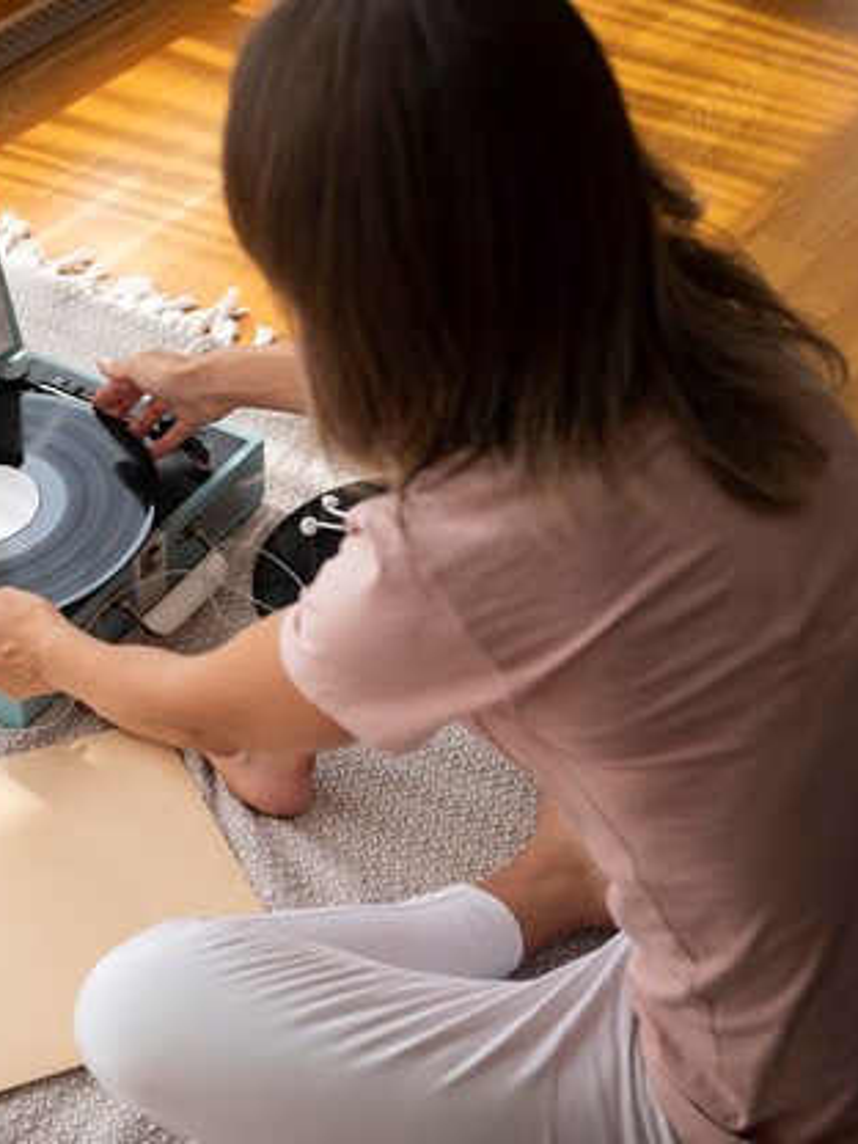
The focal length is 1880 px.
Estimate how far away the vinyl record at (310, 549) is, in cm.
173.9
